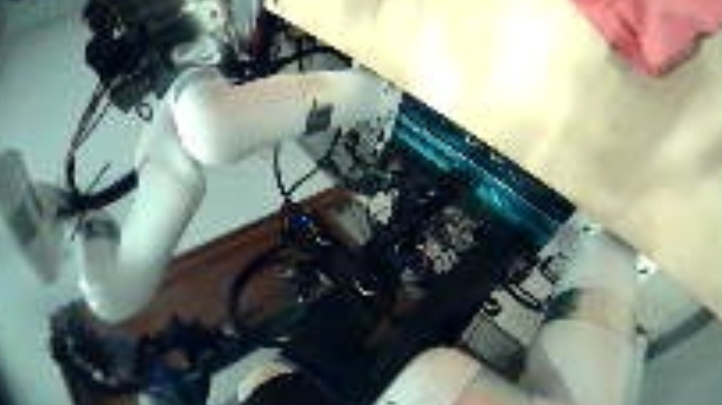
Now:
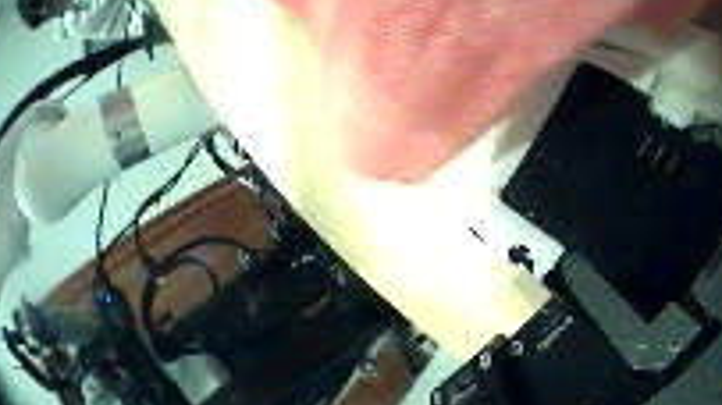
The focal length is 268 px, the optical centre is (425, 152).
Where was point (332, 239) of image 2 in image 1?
[518, 153]
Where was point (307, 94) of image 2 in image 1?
[529, 60]
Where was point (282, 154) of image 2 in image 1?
[492, 101]
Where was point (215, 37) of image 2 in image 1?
[433, 38]
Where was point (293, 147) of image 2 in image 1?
[505, 93]
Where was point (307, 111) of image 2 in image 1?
[526, 69]
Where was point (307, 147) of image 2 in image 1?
[520, 90]
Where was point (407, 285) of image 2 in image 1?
[574, 163]
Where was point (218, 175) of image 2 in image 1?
[281, 205]
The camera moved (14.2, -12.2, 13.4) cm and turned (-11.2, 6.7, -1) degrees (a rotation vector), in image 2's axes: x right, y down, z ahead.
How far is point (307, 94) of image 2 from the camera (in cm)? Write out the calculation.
Same point in image 1: (529, 60)
Lens distortion: too large to triangulate
Depth by eye ≈ 12.5 cm
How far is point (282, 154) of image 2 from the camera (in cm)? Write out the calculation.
Same point in image 1: (492, 101)
Lens distortion: too large to triangulate
Depth by eye ≈ 16.8 cm
